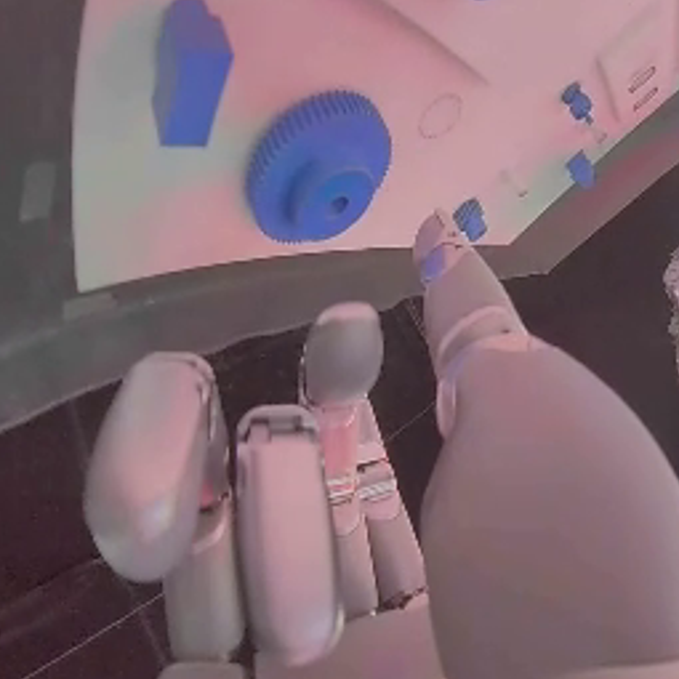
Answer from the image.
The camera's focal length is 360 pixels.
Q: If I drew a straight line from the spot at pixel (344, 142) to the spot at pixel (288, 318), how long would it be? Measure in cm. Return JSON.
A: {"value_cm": 15.1}
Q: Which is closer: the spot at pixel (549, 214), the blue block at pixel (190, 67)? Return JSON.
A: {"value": "blue block at pixel (190, 67)"}
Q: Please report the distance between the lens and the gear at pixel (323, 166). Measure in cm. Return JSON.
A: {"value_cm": 13.1}
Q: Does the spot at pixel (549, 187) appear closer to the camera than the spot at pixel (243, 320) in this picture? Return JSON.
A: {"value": false}
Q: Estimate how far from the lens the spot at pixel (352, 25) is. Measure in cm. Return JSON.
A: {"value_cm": 10.4}
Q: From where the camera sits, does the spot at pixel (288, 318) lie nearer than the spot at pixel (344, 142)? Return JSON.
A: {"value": false}
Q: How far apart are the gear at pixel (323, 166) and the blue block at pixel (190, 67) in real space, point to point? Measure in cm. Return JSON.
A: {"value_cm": 6.8}
